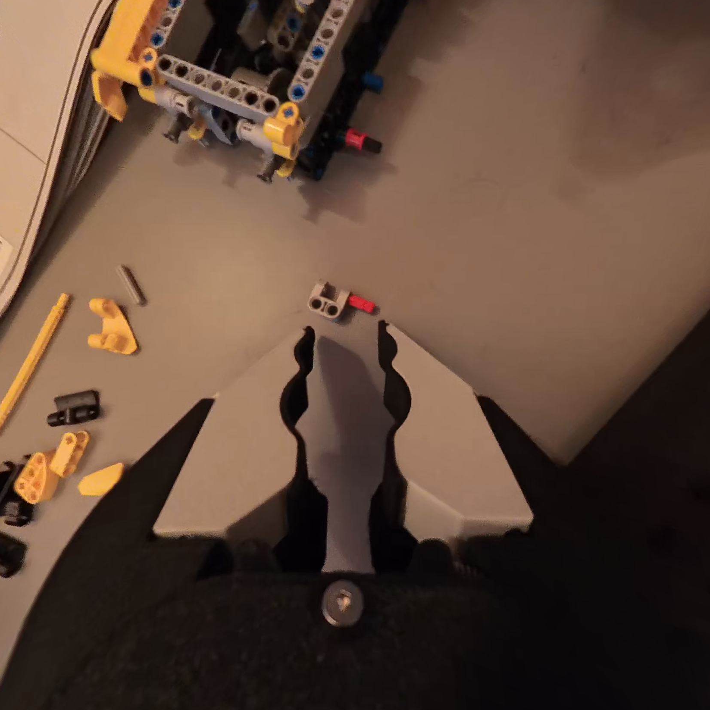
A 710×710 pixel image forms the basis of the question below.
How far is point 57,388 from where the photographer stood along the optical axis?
0.182m

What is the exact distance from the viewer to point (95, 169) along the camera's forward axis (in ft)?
0.621

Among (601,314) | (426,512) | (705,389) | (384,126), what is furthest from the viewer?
(384,126)

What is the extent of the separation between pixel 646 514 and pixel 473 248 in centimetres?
11.6

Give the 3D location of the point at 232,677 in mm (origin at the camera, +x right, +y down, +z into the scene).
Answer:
(-15, 40, 42)

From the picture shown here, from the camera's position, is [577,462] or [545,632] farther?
[577,462]

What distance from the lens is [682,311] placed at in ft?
0.454

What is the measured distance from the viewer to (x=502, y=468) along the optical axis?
74 mm

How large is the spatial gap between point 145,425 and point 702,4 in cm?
30.7

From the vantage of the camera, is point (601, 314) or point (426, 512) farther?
point (601, 314)

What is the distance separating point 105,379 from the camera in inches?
7.00

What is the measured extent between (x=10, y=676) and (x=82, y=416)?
152 mm

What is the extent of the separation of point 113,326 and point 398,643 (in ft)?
0.632

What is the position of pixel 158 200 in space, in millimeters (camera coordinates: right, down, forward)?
(-102, -80, 182)

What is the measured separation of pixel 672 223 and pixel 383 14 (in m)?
0.149

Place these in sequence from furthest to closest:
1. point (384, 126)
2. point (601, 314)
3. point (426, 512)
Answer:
point (384, 126) → point (601, 314) → point (426, 512)

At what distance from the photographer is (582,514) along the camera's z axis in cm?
6.6

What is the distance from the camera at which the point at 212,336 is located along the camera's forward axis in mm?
170

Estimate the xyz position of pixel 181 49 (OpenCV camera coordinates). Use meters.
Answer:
(-0.071, -0.125, 0.145)

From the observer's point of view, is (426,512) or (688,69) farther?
(688,69)

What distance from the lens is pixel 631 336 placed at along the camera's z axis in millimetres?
140

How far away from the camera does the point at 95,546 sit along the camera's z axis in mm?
59

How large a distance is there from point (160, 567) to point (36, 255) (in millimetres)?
216
